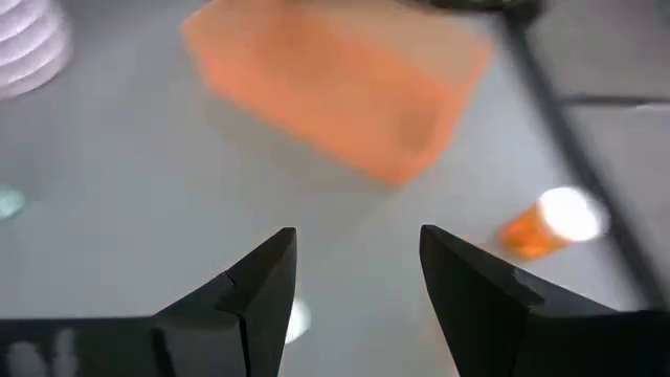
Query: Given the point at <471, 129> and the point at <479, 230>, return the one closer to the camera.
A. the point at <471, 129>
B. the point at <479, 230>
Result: B
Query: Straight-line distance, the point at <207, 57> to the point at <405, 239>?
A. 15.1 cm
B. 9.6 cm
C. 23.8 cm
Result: C
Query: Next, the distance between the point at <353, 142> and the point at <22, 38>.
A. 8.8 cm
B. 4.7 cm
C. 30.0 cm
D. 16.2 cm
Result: C
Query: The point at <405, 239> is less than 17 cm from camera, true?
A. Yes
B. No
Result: B
